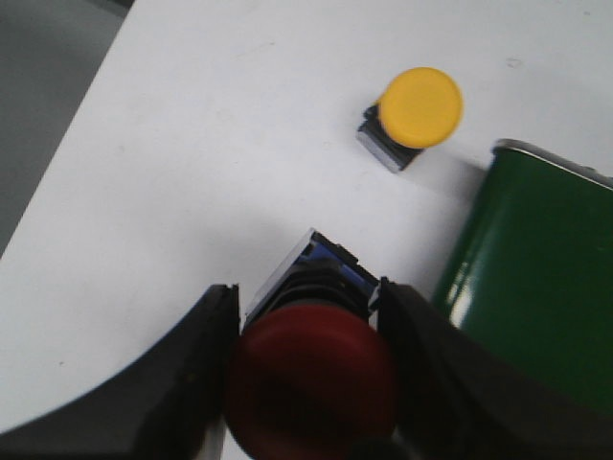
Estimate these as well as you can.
So how far away from us is the spot at (172,296) in this picture? A rough figure will do. Answer in a sentence.

Its depth is about 0.29 meters.

So how far away from us is the spot at (384,271) in this picture? A rough figure will do. Answer in a sentence.

Its depth is about 0.29 meters.

So how far away from us is the spot at (96,311) in this picture? A rough figure will do. Answer in a sentence.

Its depth is about 0.29 meters.

So how far away from us is the spot at (374,181) in this picture? A rough figure will do. Answer in a sentence.

Its depth is about 0.29 meters.

So how far away from us is the spot at (499,340) in this picture? A rough figure will do. Answer in a sentence.

Its depth is about 0.22 meters.

